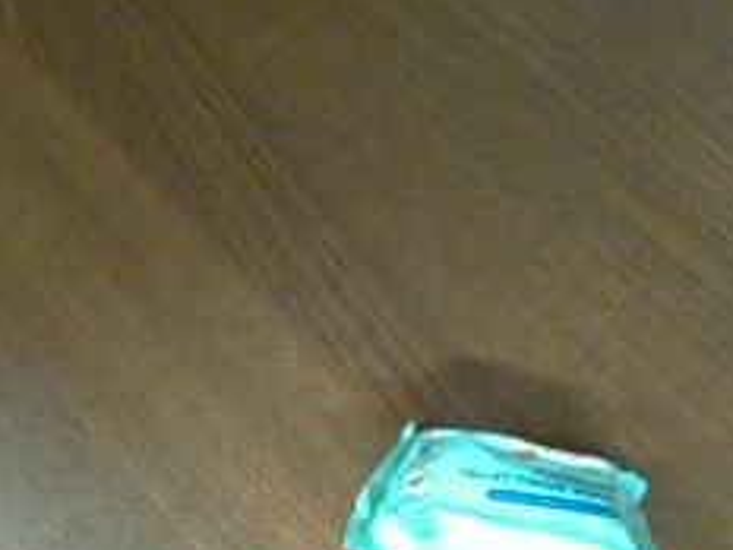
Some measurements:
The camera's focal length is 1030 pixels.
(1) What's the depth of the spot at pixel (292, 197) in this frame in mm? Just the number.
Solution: 494
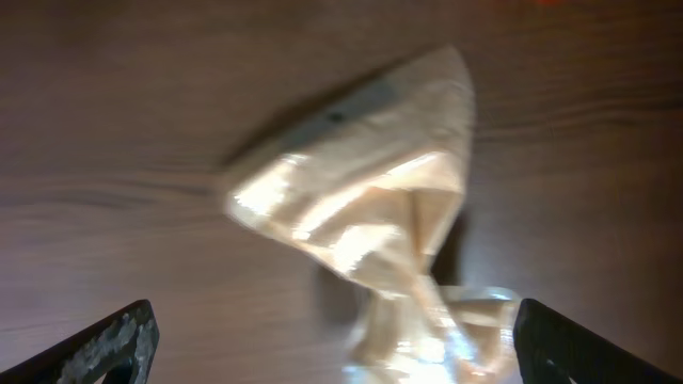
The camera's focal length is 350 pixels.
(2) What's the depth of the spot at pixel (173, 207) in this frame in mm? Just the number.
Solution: 210
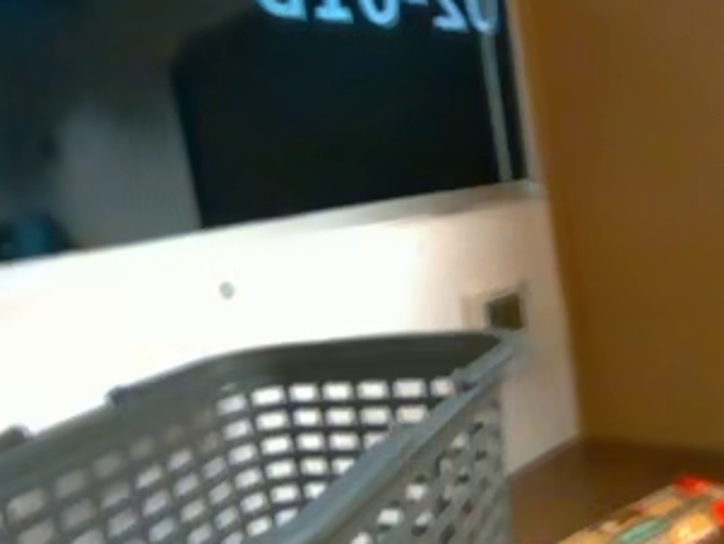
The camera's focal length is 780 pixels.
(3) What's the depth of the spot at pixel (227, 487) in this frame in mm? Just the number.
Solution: 695
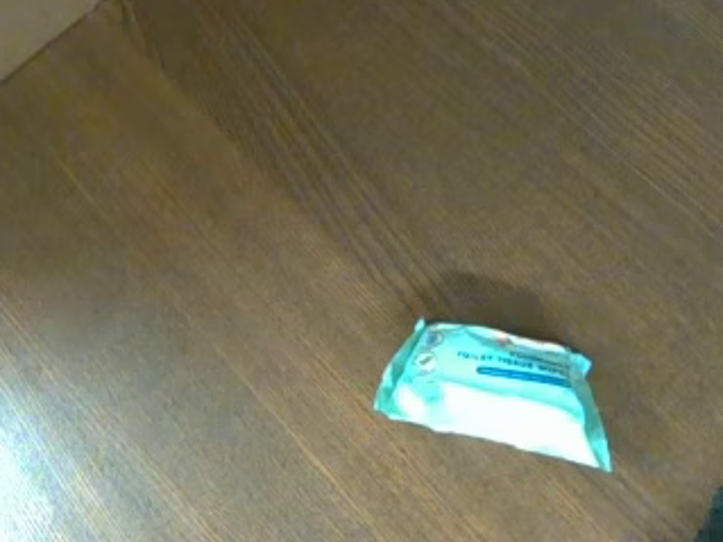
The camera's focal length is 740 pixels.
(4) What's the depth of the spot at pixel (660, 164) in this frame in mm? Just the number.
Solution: 472
